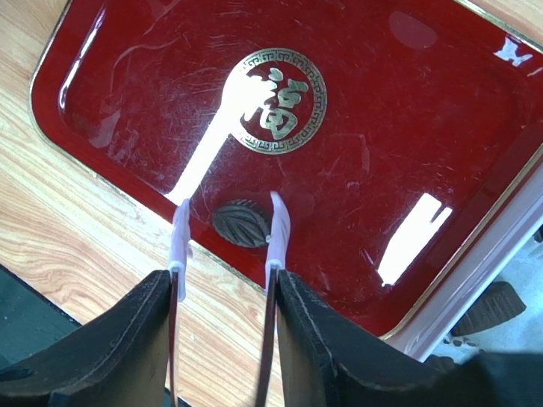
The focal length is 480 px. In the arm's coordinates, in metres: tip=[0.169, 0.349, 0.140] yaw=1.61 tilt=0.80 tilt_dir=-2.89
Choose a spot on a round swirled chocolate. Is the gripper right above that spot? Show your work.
Round swirled chocolate: at (240, 219)
Going straight down, the gripper lands at: (266, 239)
Gap right in the picture ≈ -0.015 m
Gap up in the picture ≈ 0.010 m
Picture right, in the arm's axes = (cos(yaw), sin(yaw)) = (cos(1.61), sin(1.61)) = (-0.039, 0.999)
Picture up, in the arm's axes = (-sin(yaw), cos(yaw)) = (-0.999, -0.039)
Move = gap right × picture right + gap up × picture up = -0.015 × (-0.039, 0.999) + 0.010 × (-0.999, -0.039) = (-0.009, -0.015) m
Target = tip + move = (0.169, 0.349) + (-0.009, -0.015) = (0.160, 0.334) m
Distance to move = √((-0.009)² + (-0.015)²) = 0.017 m
Lined up (within 0.02 m)? 0.017 < 0.02, so yes
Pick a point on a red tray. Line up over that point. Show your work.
Red tray: at (396, 133)
Going straight down, the gripper lands at: (266, 239)
Gap right in the picture ≈ 0.064 m
Gap up in the picture ≈ 0.054 m
Picture right, in the arm's axes = (cos(yaw), sin(yaw)) = (cos(1.61), sin(1.61)) = (-0.039, 0.999)
Picture up, in the arm's axes = (-sin(yaw), cos(yaw)) = (-0.999, -0.039)
Move = gap right × picture right + gap up × picture up = 0.064 × (-0.039, 0.999) + 0.054 × (-0.999, -0.039) = (-0.056, 0.062) m
Target = tip + move = (0.169, 0.349) + (-0.056, 0.062) = (0.113, 0.411) m
Distance to move = √((-0.056)² + 0.062²) = 0.084 m
Lined up before the move (within 0.02 m)? 0.084 ≥ 0.02, so no
